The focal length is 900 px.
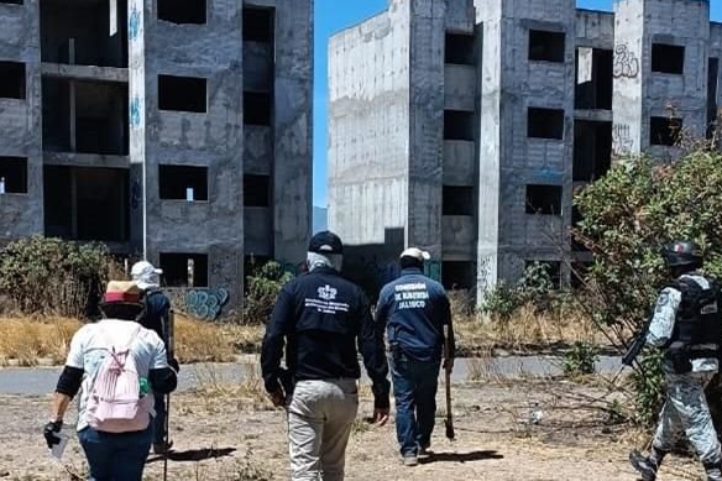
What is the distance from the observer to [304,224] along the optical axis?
3247 centimetres

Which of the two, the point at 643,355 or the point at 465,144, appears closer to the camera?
the point at 643,355

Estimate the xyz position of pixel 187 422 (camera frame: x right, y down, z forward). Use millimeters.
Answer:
(-2009, 2102, 10260)

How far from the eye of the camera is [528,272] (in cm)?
2634

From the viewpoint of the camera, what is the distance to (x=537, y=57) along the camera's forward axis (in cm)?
3742

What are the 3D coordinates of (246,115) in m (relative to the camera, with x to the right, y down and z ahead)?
(-4.13, -4.49, 32.61)

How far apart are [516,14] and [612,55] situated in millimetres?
5768

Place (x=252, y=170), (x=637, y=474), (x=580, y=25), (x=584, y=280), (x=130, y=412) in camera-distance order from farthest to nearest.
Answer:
(x=580, y=25), (x=252, y=170), (x=584, y=280), (x=637, y=474), (x=130, y=412)

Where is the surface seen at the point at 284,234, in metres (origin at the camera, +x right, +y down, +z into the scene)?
(-2.70, -0.21, 31.87)

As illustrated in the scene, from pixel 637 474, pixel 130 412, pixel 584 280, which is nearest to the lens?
pixel 130 412

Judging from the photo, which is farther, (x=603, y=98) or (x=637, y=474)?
(x=603, y=98)

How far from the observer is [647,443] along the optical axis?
884 centimetres

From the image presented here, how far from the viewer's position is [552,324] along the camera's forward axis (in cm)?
2155

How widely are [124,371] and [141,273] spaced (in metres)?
2.84

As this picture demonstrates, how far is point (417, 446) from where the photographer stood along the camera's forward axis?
812 centimetres

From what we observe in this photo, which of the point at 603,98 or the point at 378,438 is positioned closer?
the point at 378,438

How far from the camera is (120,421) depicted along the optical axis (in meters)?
4.64

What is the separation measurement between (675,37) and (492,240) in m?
11.6

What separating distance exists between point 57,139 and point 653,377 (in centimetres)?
2797

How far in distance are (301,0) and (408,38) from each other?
471 centimetres

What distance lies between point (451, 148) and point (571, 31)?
654 centimetres

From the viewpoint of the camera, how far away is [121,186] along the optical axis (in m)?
33.0

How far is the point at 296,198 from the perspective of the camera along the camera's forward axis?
32.1 metres
